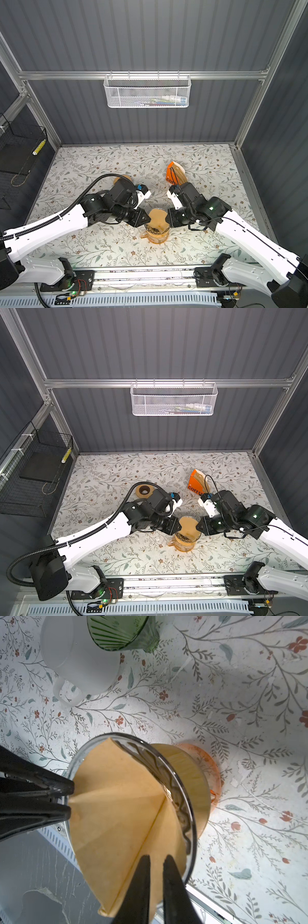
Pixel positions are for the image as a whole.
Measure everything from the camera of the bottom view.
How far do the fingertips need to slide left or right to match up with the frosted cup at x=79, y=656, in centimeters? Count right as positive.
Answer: -10.2
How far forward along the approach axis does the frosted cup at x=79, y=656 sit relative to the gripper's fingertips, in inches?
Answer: 8.3
